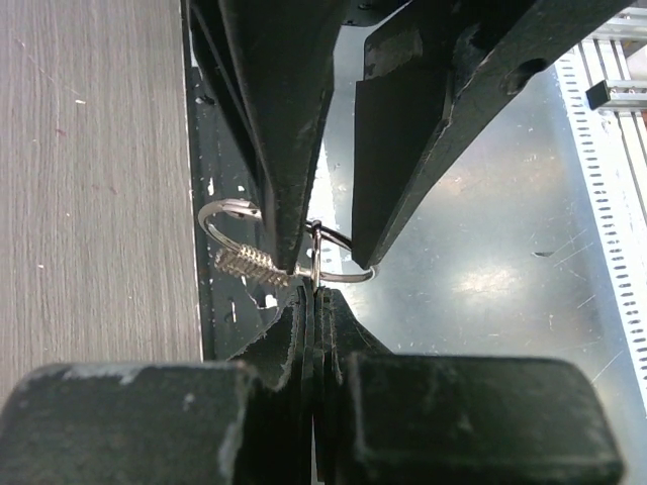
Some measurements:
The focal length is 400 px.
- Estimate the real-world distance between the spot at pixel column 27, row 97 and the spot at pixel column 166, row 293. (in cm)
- Somewhere around 22.2 cm.
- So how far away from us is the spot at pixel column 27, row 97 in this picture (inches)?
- 14.2 in.
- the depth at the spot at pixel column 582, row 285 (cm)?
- Roughly 46.2 cm from the viewpoint.
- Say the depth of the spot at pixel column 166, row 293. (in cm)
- 35.5 cm or so.
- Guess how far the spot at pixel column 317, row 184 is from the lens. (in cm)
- 41.0 cm, roughly.
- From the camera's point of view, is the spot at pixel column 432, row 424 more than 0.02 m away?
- yep
